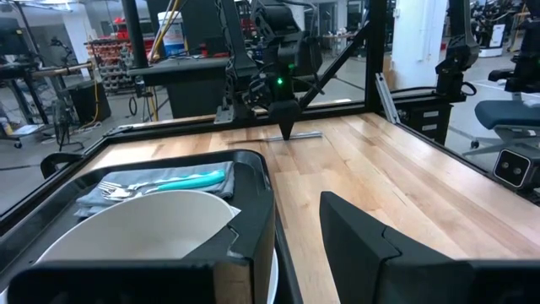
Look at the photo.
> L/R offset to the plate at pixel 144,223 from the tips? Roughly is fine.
17 cm left
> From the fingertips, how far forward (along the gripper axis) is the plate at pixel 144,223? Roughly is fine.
19 cm
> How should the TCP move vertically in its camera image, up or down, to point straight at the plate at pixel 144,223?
down
